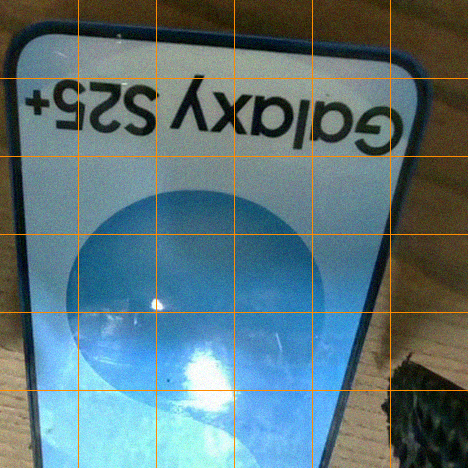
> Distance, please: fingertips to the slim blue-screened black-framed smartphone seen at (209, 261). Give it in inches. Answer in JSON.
{"estimate_in": 1.2}
